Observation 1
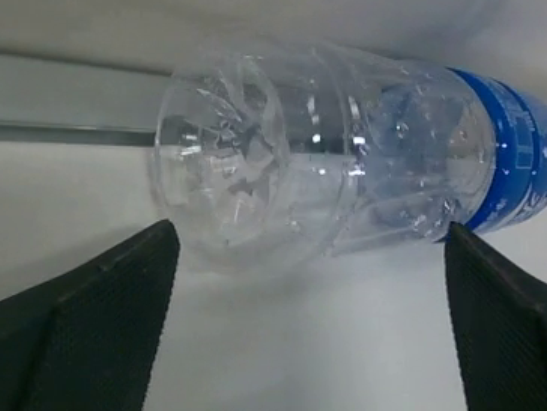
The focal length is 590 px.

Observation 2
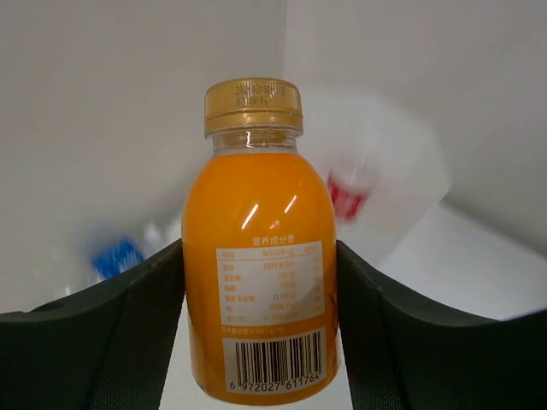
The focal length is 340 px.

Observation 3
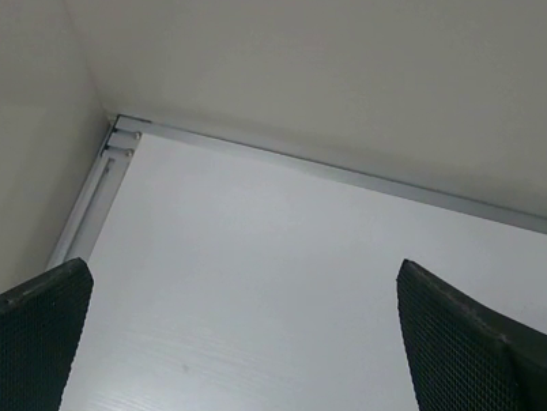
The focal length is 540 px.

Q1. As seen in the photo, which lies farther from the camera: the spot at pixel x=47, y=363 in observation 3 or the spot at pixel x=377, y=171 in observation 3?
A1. The spot at pixel x=377, y=171 in observation 3

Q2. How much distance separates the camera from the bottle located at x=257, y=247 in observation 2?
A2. 10.7 cm

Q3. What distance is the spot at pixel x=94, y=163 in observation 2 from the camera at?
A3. 45.0 cm

